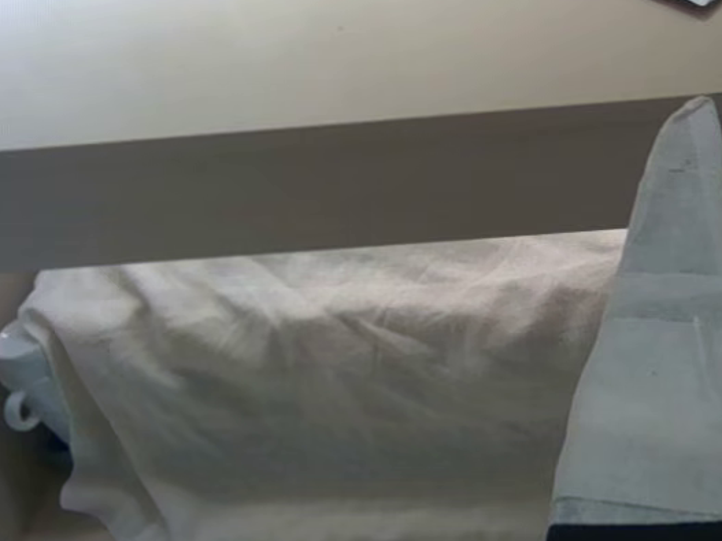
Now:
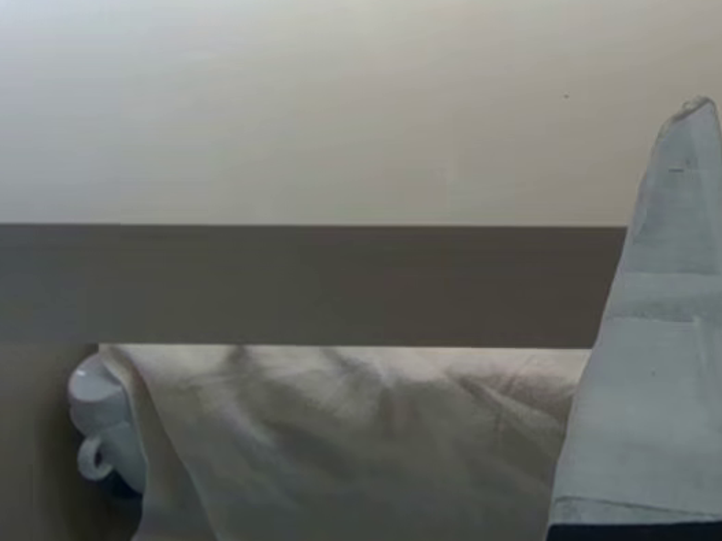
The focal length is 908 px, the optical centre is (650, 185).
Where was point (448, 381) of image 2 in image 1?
[328, 317]
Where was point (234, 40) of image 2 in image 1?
[74, 10]
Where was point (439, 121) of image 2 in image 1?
[229, 57]
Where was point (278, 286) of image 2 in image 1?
[98, 203]
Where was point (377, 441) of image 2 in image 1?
[271, 377]
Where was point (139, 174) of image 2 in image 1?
out of view
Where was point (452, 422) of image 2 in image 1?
[335, 354]
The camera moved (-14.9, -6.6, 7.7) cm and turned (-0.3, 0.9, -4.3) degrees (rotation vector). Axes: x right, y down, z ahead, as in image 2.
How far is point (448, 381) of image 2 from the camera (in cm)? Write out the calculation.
Match in image 1: (328, 317)
Lens distortion: small
Corrected for the turn = (328, 317) rotated by (0.3, -0.9, 4.3) degrees = (303, 288)
Parallax in x = 303 - 448 = -145 px
Pixels from centre = 303 - 650 = -347 px
Depth = (focal length * move right - pixels from centre * move ahead) / parallax = (908 * (-14.9) - (-347) * 7.7) / (-145) = (-13529.2 - (-2671.9)) / (-145) = -10857.3 / (-145) = 74.9 cm
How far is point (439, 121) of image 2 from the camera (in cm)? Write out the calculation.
Match in image 1: (229, 57)
Lens distortion: small
Corrected for the turn = (229, 57) rotated by (0.3, -0.9, 4.3) degrees = (222, 19)
Parallax in x = 222 - 439 = -217 px
Pixels from centre = 222 - 650 = -428 px
Depth = (focal length * move right - pixels from centre * move ahead) / parallax = (908 * (-14.9) - (-428) * 7.7) / (-217) = (-13529.2 - (-3295.6)) / (-217) = -10233.6 / (-217) = 47.2 cm
